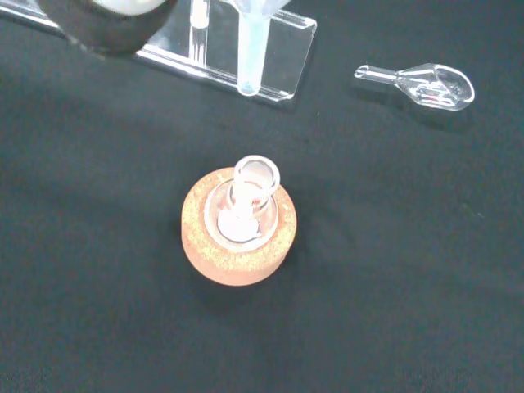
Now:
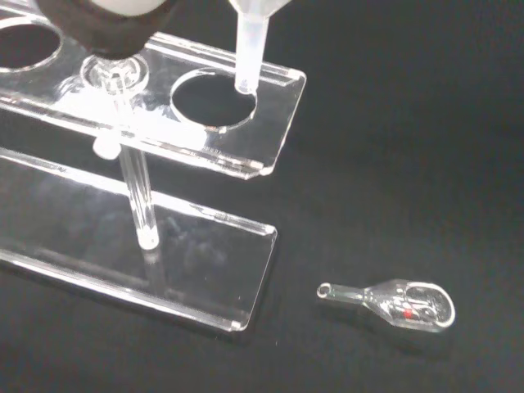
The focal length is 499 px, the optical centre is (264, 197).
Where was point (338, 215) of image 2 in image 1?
[371, 17]
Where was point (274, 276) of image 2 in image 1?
[314, 61]
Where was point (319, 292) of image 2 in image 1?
[356, 73]
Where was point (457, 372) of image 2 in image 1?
[473, 142]
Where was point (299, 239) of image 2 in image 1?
[335, 34]
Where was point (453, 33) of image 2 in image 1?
out of view
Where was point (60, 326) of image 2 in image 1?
[124, 85]
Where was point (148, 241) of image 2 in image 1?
[198, 21]
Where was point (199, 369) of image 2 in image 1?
[252, 127]
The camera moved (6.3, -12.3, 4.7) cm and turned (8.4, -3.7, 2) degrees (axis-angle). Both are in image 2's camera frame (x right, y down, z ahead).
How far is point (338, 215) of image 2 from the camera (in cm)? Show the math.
Same point in image 1: (371, 17)
Lens distortion: small
Corrected for the turn = (371, 17) rotated by (-8.4, 3.7, -2) degrees = (395, 90)
Parallax in y = 90 - 215 = -125 px
Pixels from centre = 90 - 197 = -107 px
Depth = (focal length * move down - pixels from centre * move ahead) / parallax = (499 * (-12.3) - (-107) * 4.7) / (-125) = (-6137.7 - (-502.9)) / (-125) = -5634.8 / (-125) = 45.1 cm
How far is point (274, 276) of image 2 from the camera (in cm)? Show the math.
Same point in image 1: (314, 61)
Lens distortion: small
Corrected for the turn = (314, 61) rotated by (-8.4, 3.7, -2) degrees = (342, 134)
Parallax in y = 134 - 276 = -142 px
Pixels from centre = 134 - 197 = -63 px
Depth = (focal length * move down - pixels from centre * move ahead) / parallax = (499 * (-12.3) - (-63) * 4.7) / (-142) = (-6137.7 - (-296.1)) / (-142) = -5841.6 / (-142) = 41.1 cm
